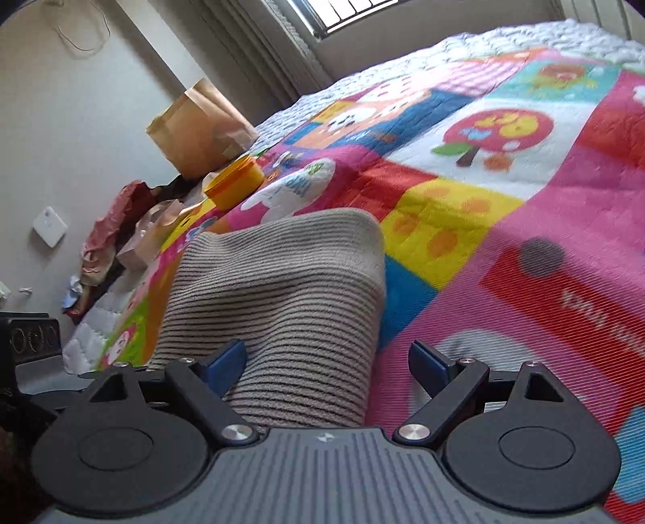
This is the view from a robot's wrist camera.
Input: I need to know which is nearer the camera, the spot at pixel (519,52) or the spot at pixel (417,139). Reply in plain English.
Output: Of the spot at pixel (519,52) and the spot at pixel (417,139), nearest the camera position is the spot at pixel (417,139).
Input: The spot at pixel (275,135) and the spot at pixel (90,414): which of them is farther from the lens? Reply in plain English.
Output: Ranking the spot at pixel (275,135) and the spot at pixel (90,414) by depth, the farther comes out as the spot at pixel (275,135).
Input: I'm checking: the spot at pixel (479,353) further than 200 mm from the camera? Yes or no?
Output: no
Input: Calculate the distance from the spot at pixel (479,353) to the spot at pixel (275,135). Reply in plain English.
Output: The distance from the spot at pixel (479,353) to the spot at pixel (275,135) is 939 mm.
